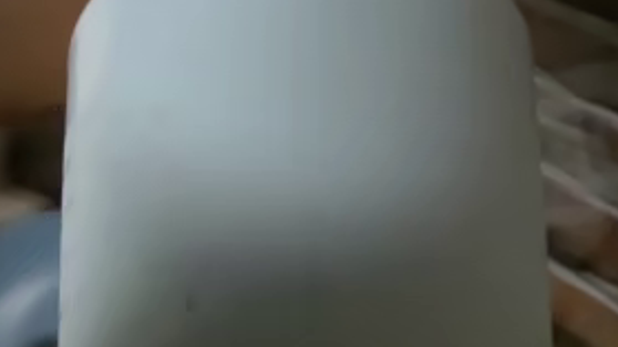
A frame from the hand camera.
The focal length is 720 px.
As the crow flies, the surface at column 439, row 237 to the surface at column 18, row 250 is 399mm.
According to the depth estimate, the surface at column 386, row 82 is 79mm from the camera.
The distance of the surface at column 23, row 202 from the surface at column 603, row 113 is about 345mm.
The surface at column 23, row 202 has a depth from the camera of 457mm.
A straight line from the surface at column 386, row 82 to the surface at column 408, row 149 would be 8mm long.
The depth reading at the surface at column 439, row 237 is 76mm.
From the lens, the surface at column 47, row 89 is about 501mm away.
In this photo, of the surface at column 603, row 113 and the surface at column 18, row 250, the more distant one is the surface at column 18, row 250.
